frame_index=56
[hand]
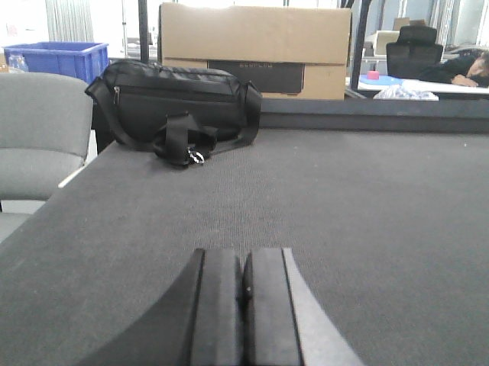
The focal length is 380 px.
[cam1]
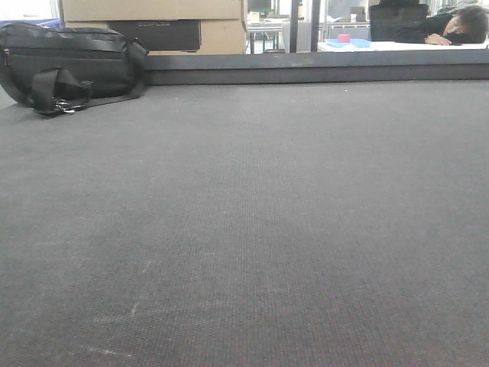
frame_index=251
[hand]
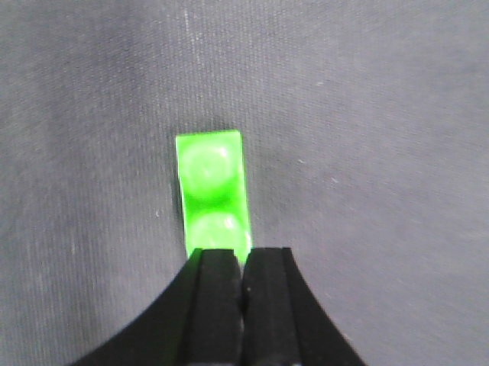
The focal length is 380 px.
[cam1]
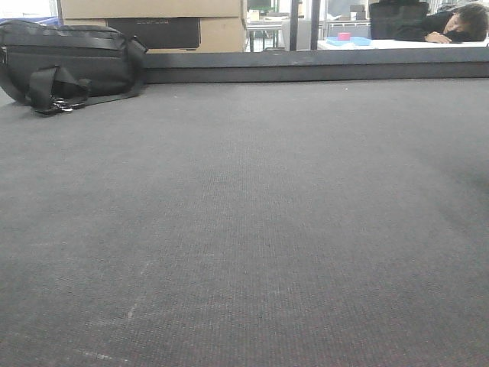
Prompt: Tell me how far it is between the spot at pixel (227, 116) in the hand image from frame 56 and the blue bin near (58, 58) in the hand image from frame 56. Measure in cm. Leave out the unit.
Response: 88.1

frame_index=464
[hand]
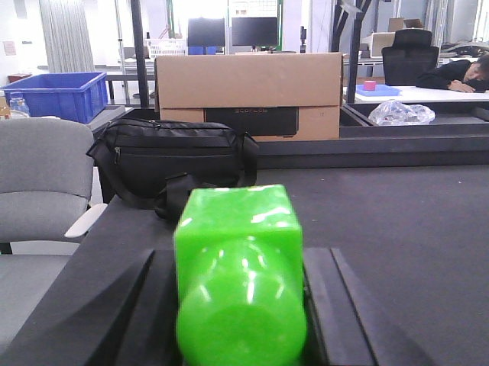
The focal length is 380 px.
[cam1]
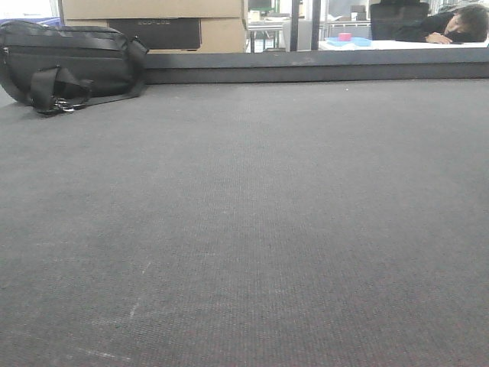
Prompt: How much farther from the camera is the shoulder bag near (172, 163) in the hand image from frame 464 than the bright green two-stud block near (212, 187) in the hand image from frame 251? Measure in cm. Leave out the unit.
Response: 61.8

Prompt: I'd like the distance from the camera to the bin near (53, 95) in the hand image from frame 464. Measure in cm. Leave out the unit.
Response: 139.0

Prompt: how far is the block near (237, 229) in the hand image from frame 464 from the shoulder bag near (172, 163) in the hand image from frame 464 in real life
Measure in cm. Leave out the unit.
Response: 71.1

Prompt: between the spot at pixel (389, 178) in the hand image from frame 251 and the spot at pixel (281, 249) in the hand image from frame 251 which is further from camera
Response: spot at pixel (389, 178) in the hand image from frame 251

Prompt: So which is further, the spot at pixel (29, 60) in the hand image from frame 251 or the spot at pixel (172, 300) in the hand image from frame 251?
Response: spot at pixel (29, 60) in the hand image from frame 251

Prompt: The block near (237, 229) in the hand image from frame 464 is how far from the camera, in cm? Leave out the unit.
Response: 8.9

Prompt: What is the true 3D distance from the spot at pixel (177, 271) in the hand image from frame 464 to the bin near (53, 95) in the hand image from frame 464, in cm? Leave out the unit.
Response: 148.1

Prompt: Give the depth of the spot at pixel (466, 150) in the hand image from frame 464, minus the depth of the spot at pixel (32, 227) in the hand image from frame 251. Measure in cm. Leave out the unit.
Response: 73.3

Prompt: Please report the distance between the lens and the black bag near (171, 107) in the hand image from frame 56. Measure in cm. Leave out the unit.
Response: 76.2

